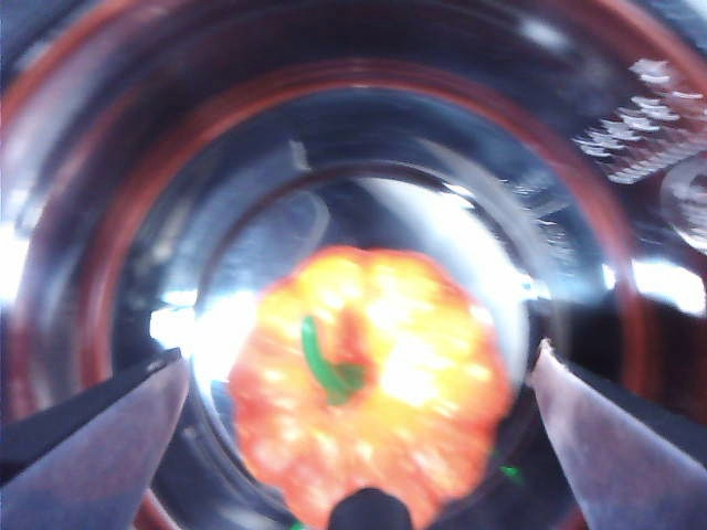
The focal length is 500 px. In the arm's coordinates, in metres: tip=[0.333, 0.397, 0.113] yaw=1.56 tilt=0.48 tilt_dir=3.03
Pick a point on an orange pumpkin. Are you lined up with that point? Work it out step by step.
Orange pumpkin: at (376, 399)
Going straight down, the gripper lands at: (362, 359)
Gap right in the picture ≈ 0.003 m
Gap up in the picture ≈ -0.008 m
Picture right, in the arm's axes = (cos(yaw), sin(yaw)) = (cos(1.56), sin(1.56)) = (0.011, 1.000)
Picture up, in the arm's axes = (-sin(yaw), cos(yaw)) = (-1.000, 0.011)
Move = gap right * picture right + gap up * picture up = 0.003 * (0.011, 1.000) + (-0.008) * (-1.000, 0.011) = (0.008, 0.003) m
Goal = tip + move = (0.333, 0.397) + (0.008, 0.003) = (0.341, 0.400) m
Length of the move = sqrt(0.008^2 + 0.003^2) = 0.009 m
Lined up (within 0.02 m)? 0.009 < 0.02, so yes
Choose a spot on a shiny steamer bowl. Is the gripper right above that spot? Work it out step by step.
Shiny steamer bowl: at (574, 133)
Going straight down, the gripper lands at: (362, 359)
Gap right in the picture ≈ 0.065 m
Gap up in the picture ≈ 0.070 m
Picture right, in the arm's axes = (cos(yaw), sin(yaw)) = (cos(1.56), sin(1.56)) = (0.011, 1.000)
Picture up, in the arm's axes = (-sin(yaw), cos(yaw)) = (-1.000, 0.011)
Move = gap right * picture right + gap up * picture up = 0.065 * (0.011, 1.000) + 0.070 * (-1.000, 0.011) = (-0.069, 0.066) m
Goal = tip + move = (0.333, 0.397) + (-0.069, 0.066) = (0.264, 0.463) m
Length of the move = sqrt((-0.069)^2 + 0.066^2) = 0.095 m
Lined up (within 0.02 m)? 0.095 >= 0.02, so no
